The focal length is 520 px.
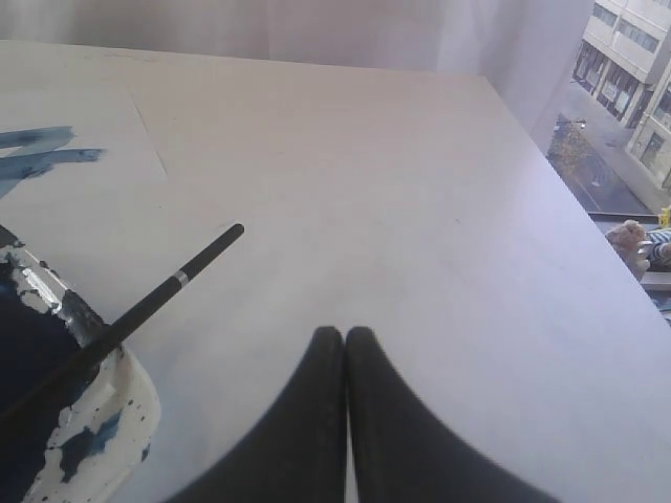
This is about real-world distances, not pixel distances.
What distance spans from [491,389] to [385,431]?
0.838ft

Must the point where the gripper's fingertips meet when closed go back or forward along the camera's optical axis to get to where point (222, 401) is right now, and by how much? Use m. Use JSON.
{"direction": "forward", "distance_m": 0.165}

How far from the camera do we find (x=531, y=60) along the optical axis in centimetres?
74.5

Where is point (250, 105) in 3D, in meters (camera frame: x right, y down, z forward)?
(-0.096, -0.141, 0.587)

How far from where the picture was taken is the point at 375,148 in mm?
535

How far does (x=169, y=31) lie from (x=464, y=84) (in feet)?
1.346

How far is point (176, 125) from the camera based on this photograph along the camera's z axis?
528 mm

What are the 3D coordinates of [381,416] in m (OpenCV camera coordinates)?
(0.007, 0.029, 0.080)

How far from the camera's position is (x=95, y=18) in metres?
0.703

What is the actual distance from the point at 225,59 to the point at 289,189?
1.060ft

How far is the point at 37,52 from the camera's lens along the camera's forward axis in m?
0.651

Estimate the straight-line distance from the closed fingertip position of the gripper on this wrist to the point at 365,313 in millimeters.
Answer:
229

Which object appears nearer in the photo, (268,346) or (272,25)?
(268,346)

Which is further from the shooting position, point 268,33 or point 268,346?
point 268,33

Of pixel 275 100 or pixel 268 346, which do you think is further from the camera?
pixel 275 100

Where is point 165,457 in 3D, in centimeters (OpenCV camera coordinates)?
(-8.4, 11.3, 25.7)

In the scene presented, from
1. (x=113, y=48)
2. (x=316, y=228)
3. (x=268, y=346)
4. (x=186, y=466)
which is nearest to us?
(x=186, y=466)

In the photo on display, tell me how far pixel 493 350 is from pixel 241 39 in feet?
1.828

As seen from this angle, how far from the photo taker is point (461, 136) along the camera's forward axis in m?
0.577

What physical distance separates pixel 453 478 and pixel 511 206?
1.435 feet

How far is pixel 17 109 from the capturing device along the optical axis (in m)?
0.519

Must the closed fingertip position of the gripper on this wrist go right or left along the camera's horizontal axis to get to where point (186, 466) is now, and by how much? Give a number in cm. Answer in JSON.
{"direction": "left", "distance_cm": 7.4}

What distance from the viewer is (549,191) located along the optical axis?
501mm

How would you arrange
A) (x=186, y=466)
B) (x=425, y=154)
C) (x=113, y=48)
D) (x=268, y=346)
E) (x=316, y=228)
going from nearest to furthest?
(x=186, y=466) → (x=268, y=346) → (x=316, y=228) → (x=425, y=154) → (x=113, y=48)

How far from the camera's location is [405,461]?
6.7cm

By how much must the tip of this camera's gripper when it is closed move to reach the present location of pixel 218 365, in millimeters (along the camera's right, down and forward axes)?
(-70, 46, 183)

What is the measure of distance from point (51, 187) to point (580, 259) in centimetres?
43.0
